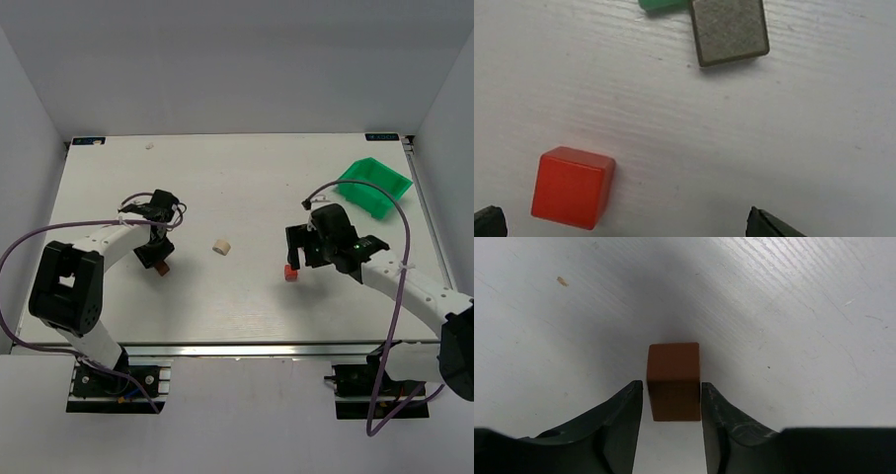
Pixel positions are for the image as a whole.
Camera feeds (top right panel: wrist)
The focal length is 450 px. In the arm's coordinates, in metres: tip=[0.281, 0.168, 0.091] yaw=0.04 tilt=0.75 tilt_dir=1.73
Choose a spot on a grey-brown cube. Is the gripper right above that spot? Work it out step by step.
Grey-brown cube: pixel (731, 23)
Where the gripper would land: (650, 178)
Gap right in the picture ≈ 0.036 m
Gap up in the picture ≈ 0.070 m
Picture right, in the arm's axes = (cos(yaw), sin(yaw)) = (cos(0.04), sin(0.04)) = (0.999, 0.040)
Picture up, in the arm's axes = (-sin(yaw), cos(yaw)) = (-0.040, 0.999)
Move = gap right * picture right + gap up * picture up = 0.036 * (0.999, 0.040) + 0.070 * (-0.040, 0.999) = (0.033, 0.071) m
New position = tip + move = (0.281, 0.168) + (0.033, 0.071) = (0.314, 0.239) m
Length of the move = sqrt(0.033^2 + 0.071^2) = 0.078 m
Lined up (within 0.02 m)? 0.078 >= 0.02, so no
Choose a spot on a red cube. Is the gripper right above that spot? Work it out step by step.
Red cube: pixel (572, 187)
Where the gripper would land: (650, 178)
Gap right in the picture ≈ -0.031 m
Gap up in the picture ≈ -0.001 m
Picture right, in the arm's axes = (cos(yaw), sin(yaw)) = (cos(0.04), sin(0.04)) = (0.999, 0.040)
Picture up, in the arm's axes = (-sin(yaw), cos(yaw)) = (-0.040, 0.999)
Move = gap right * picture right + gap up * picture up = -0.031 * (0.999, 0.040) + (-0.001) * (-0.040, 0.999) = (-0.031, -0.002) m
New position = tip + move = (0.281, 0.168) + (-0.031, -0.002) = (0.250, 0.166) m
Length of the move = sqrt((-0.031)^2 + (-0.002)^2) = 0.031 m
Lined up (within 0.02 m)? 0.031 >= 0.02, so no
